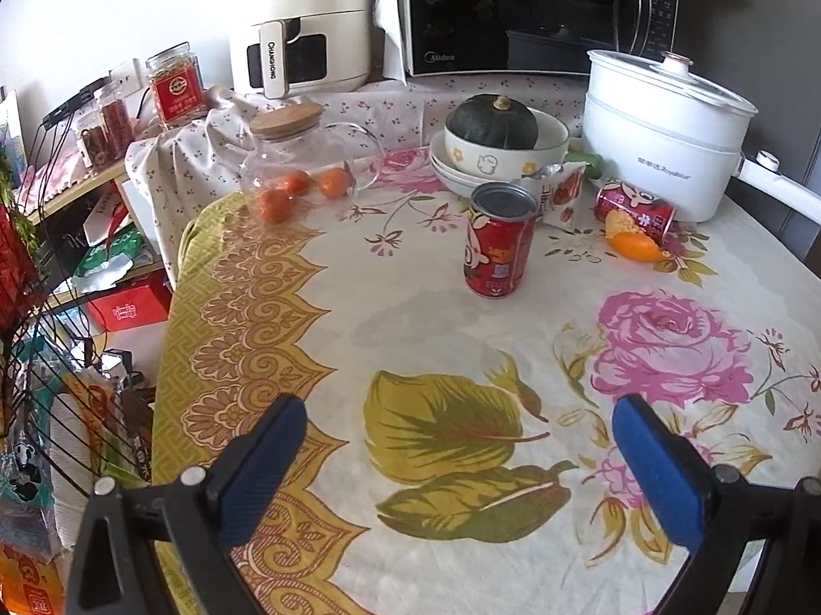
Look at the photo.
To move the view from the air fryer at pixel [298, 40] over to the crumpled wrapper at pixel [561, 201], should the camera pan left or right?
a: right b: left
a
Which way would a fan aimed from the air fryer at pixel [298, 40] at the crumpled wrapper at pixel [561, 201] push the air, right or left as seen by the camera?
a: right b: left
a
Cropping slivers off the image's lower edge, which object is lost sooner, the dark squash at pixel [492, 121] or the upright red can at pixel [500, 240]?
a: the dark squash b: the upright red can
b
